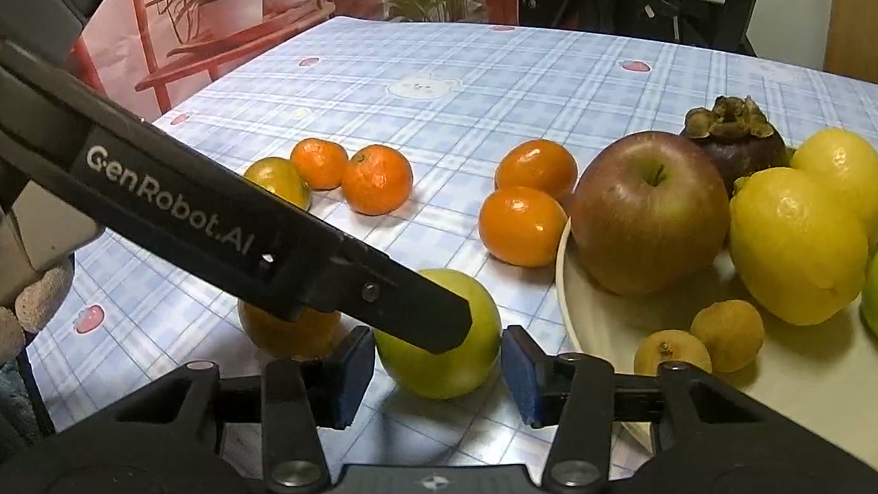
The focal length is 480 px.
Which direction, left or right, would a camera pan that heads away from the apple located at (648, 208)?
left
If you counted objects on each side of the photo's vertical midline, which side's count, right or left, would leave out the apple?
left
